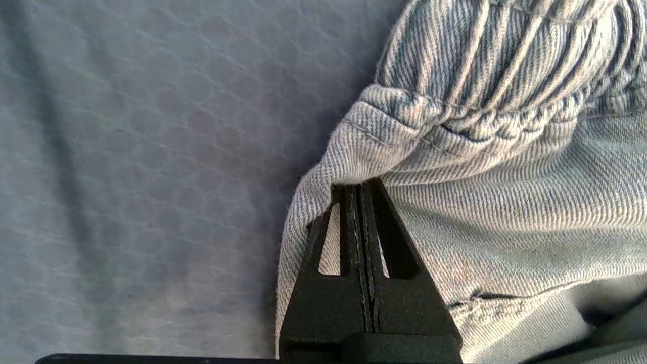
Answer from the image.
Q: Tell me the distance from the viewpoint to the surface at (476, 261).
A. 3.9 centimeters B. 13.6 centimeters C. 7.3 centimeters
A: B
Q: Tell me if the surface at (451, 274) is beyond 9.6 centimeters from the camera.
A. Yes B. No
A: A
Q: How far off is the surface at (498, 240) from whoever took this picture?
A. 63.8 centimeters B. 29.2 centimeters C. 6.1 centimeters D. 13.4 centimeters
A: D
